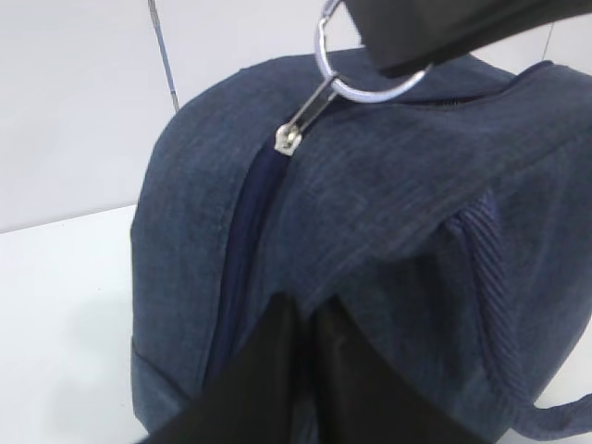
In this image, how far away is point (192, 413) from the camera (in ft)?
0.225

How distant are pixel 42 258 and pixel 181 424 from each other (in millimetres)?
359

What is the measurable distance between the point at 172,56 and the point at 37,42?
0.322 ft

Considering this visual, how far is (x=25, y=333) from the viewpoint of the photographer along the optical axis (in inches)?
12.31

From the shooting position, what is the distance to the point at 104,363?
292mm

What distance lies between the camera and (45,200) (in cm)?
42.3

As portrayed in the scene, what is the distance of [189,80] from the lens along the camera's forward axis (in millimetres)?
393

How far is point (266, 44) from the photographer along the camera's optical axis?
39.3 cm

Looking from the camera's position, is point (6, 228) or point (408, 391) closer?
point (408, 391)

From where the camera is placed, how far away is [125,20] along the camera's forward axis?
35.0 centimetres

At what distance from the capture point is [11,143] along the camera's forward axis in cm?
39.0

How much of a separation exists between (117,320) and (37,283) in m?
0.081

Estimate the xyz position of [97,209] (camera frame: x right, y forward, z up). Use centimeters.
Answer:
(-19.0, 43.9, -0.3)

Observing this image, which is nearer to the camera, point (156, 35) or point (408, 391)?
point (408, 391)

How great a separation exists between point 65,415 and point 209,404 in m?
0.247

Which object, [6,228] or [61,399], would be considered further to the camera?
[6,228]

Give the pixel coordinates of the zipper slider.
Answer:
(289, 140)

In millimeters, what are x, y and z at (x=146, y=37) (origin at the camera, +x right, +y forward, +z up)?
(-118, 362, 134)
